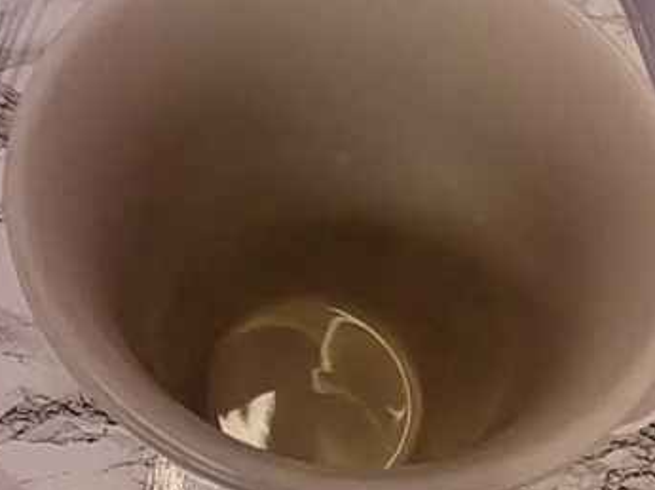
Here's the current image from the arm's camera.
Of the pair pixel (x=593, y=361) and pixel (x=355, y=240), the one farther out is pixel (x=355, y=240).
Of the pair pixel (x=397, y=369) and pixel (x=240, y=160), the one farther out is pixel (x=397, y=369).
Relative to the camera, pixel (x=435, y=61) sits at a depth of 11 centimetres.
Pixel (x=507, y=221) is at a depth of 11 centimetres.
